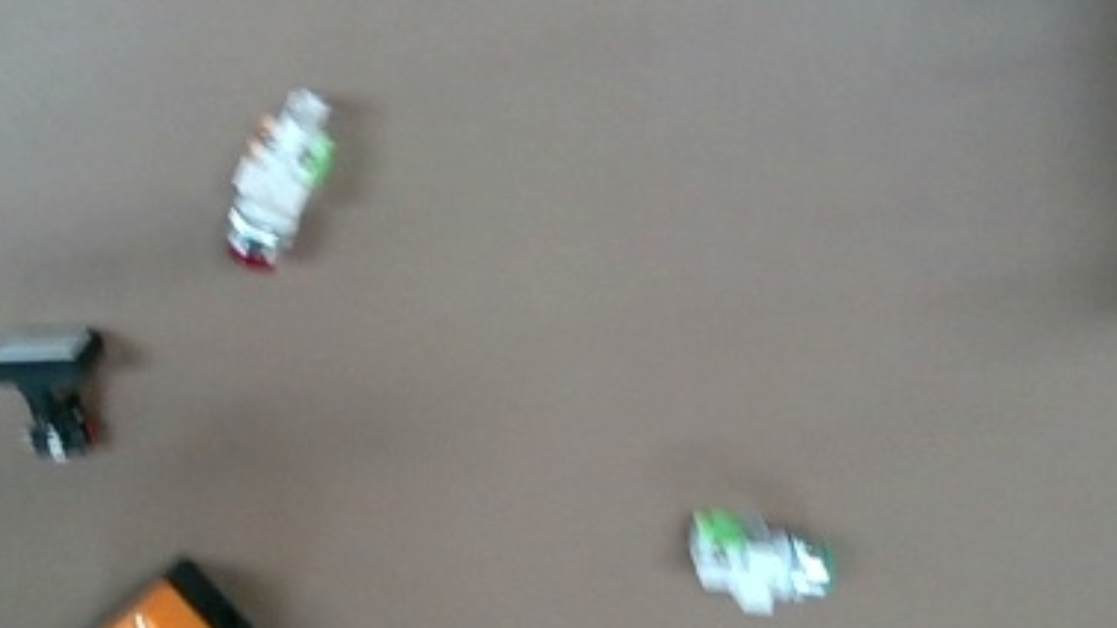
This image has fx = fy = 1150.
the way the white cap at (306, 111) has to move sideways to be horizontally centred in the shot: right.
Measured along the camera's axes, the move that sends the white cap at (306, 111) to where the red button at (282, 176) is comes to 0.9 cm left, 3.0 cm down and 1.1 cm back.
